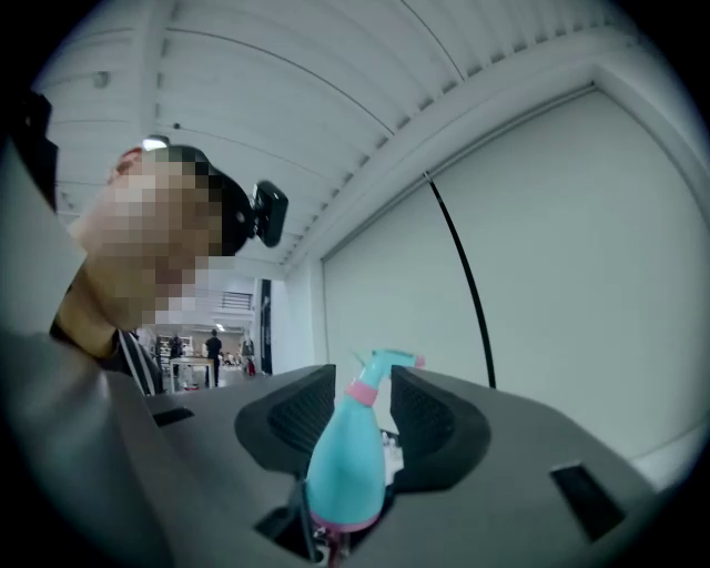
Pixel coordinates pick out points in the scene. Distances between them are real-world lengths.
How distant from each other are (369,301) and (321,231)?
3.625ft

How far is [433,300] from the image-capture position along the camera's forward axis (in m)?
1.127

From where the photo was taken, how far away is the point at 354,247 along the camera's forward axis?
1.926m

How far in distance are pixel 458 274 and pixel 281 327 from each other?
333.6 cm

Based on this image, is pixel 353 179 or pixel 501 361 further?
pixel 353 179

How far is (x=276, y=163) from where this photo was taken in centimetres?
125.4

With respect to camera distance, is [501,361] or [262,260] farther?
[262,260]

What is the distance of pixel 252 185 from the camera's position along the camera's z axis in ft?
4.624

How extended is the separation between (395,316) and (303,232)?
1.837m

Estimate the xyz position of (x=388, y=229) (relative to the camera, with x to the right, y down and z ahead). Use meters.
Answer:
(0.273, -0.551, 1.533)

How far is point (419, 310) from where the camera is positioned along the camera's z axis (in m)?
1.204

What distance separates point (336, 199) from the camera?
176.4 centimetres

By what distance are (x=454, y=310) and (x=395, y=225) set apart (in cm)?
90.2

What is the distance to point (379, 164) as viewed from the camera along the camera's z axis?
130.7 centimetres

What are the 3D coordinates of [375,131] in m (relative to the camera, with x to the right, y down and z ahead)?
(0.129, -1.311, 1.109)

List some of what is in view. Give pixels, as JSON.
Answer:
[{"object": "bottle", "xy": [347, 459]}]

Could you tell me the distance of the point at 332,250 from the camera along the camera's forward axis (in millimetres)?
2291

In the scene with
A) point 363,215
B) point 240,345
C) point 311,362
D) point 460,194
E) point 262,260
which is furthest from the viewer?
point 240,345
